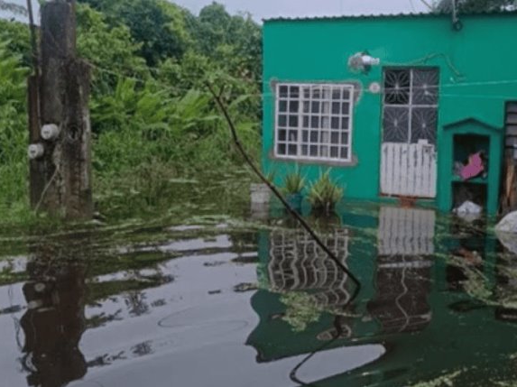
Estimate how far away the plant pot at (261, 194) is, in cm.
1068.0
